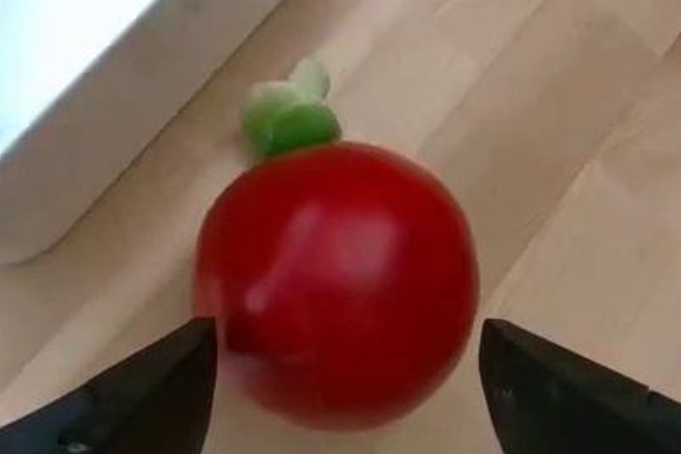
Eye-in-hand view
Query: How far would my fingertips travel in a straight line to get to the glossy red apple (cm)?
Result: 1.4 cm
